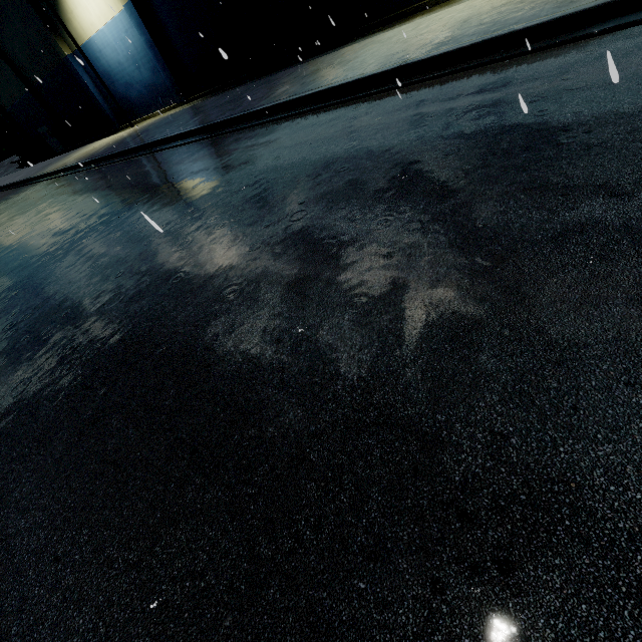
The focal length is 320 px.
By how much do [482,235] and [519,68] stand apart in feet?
13.7

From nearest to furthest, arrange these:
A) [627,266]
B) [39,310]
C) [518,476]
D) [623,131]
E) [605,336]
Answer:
[518,476] → [605,336] → [627,266] → [623,131] → [39,310]

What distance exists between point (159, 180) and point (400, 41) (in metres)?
7.19

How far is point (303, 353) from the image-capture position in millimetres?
2375

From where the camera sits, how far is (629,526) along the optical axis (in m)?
1.20

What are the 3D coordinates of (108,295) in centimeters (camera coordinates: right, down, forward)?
(-288, -35, 436)

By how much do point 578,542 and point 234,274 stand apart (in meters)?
3.32

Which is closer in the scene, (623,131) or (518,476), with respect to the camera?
(518,476)

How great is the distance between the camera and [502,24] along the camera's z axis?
5875 millimetres

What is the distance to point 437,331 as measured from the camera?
2.09 metres

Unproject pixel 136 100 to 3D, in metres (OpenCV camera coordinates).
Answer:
(-13.91, -16.64, 24.27)

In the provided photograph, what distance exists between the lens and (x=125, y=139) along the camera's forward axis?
54.9 feet

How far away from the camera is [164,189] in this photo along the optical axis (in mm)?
7465

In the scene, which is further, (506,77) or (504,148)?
(506,77)

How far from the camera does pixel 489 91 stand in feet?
15.1

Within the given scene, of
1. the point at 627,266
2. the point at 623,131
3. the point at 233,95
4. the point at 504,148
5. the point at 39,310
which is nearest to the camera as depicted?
the point at 627,266

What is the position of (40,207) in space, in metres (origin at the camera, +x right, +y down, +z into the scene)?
(-11.01, -4.47, 12.60)

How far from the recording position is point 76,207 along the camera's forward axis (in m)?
9.83

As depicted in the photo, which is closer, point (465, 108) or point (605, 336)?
point (605, 336)

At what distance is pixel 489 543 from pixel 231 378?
6.07 ft

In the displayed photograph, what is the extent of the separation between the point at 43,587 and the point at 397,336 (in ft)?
8.41

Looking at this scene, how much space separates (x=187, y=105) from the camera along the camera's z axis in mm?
20344

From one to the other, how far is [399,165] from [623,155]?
2102mm
